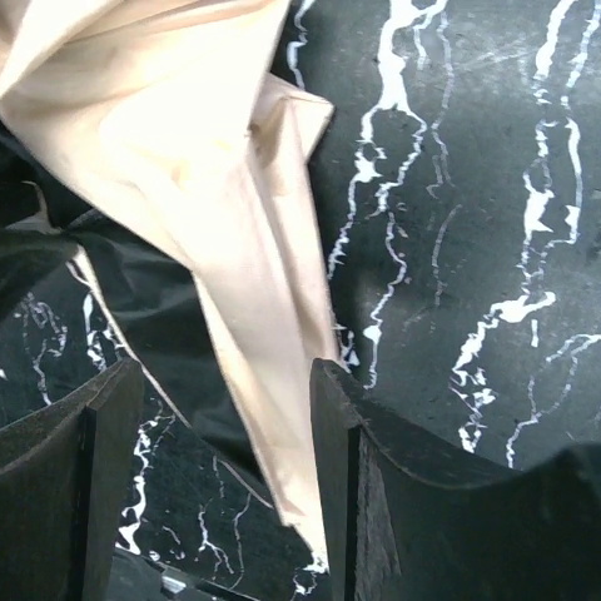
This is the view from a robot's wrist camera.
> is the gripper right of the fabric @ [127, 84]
Yes
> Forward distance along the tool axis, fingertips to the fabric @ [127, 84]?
11 cm
